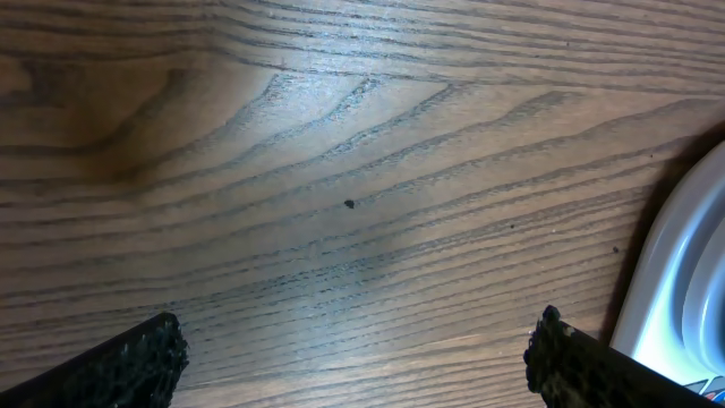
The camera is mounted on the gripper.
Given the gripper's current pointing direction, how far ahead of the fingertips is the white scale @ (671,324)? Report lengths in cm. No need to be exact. 8
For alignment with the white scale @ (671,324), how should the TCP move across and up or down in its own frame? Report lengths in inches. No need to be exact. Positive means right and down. [7, 3]
